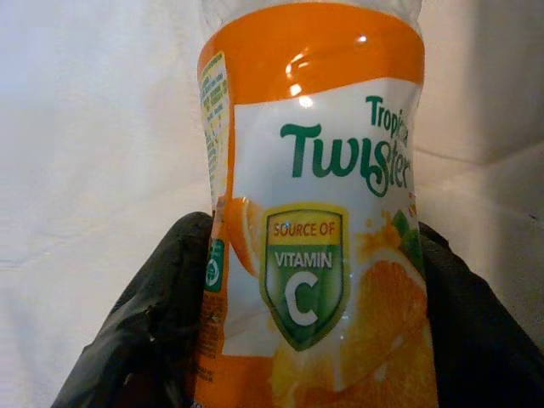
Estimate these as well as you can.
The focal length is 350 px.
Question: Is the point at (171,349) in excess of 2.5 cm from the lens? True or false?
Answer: true

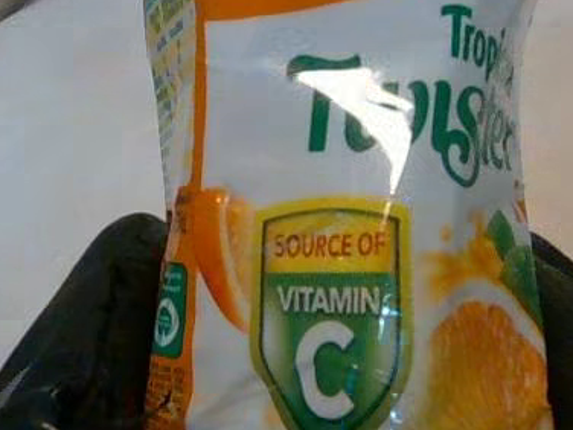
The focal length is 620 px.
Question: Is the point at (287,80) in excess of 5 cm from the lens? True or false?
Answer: true

